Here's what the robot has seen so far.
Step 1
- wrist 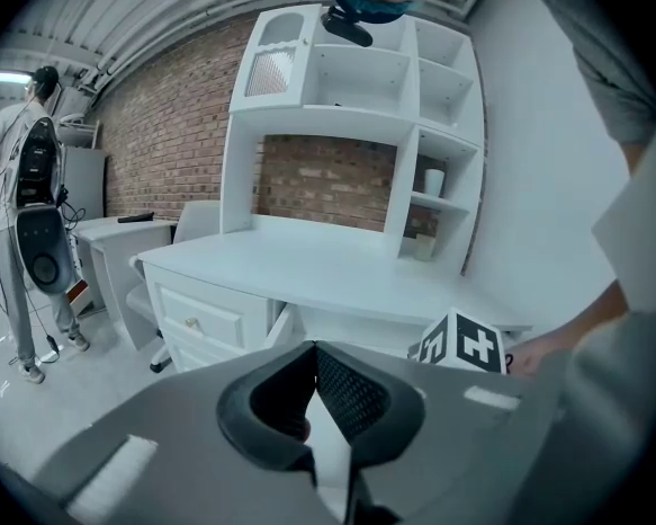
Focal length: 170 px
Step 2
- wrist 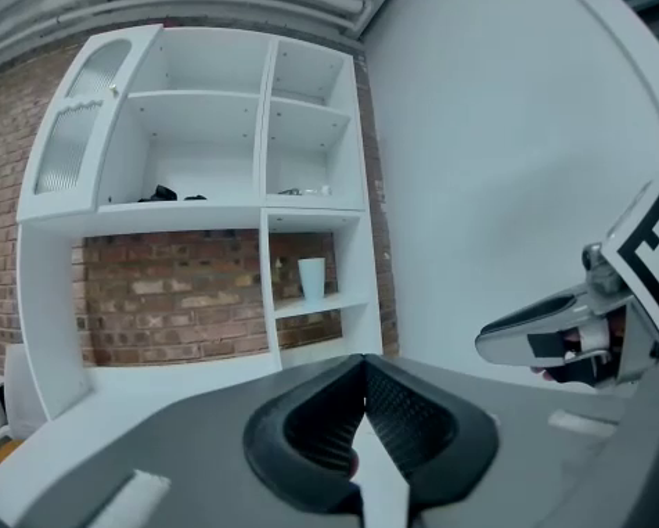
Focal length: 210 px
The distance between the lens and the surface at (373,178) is 1.032 m.
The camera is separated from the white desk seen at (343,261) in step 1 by 0.513 m.
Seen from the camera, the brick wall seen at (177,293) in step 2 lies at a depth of 0.692 m.
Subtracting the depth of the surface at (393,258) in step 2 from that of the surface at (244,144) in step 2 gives -0.297 m.
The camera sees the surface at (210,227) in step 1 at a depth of 0.919 m.
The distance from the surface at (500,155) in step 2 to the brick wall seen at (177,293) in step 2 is 1.207 m.
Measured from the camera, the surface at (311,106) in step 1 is 0.483 m away.
